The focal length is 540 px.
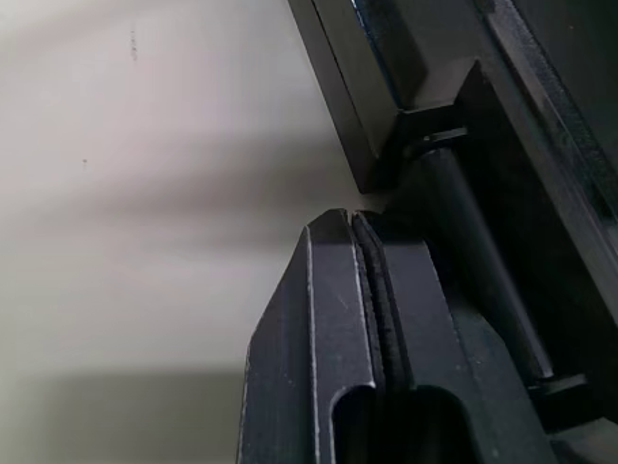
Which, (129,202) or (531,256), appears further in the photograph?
(129,202)

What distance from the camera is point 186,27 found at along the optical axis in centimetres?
11.8

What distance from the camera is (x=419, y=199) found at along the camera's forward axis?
87 millimetres

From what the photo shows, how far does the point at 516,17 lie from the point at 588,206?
0.032m

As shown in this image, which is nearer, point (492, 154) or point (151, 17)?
point (492, 154)

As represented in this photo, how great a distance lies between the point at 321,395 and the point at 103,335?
0.047m

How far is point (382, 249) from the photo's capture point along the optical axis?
0.258 ft

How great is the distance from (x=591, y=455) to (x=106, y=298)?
0.242 ft

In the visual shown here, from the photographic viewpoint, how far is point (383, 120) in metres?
0.083

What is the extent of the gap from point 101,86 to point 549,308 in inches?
3.68

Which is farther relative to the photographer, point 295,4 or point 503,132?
point 295,4

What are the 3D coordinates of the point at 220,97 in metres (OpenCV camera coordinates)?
(-0.019, -0.028, 0.111)

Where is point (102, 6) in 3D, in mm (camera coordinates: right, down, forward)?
(-48, -52, 118)

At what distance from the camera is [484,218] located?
78mm

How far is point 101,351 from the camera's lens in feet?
0.289

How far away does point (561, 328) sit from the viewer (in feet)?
0.232

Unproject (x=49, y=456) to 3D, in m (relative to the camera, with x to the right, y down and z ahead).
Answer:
(-0.040, 0.035, 0.082)

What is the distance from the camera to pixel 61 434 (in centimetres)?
8.3

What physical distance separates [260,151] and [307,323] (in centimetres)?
4.9

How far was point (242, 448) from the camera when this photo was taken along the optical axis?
0.055m
